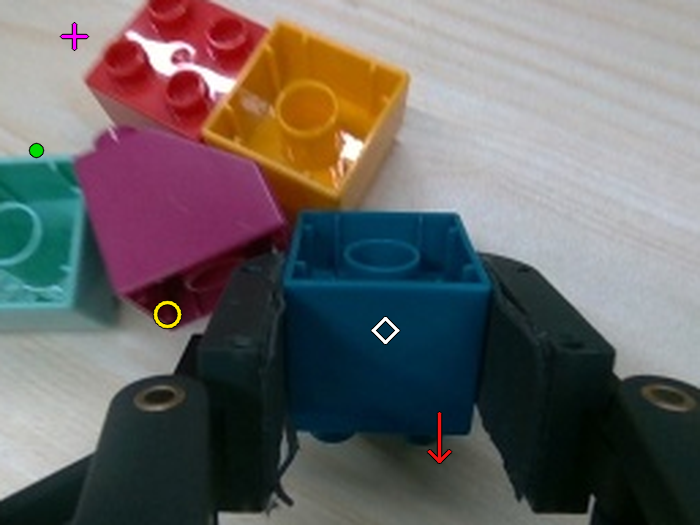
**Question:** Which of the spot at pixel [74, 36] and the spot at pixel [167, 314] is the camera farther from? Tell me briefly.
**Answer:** It's the spot at pixel [74, 36].

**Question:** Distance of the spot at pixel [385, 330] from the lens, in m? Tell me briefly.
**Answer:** I'd estimate 0.084 meters.

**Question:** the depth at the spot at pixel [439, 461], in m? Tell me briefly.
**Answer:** About 0.121 meters.

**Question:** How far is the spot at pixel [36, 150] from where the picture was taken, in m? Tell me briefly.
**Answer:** Maybe 0.143 meters.

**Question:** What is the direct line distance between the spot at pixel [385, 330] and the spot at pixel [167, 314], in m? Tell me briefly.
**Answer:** About 0.051 meters.

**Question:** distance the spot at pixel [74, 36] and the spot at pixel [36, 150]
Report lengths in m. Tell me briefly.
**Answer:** About 0.034 meters apart.

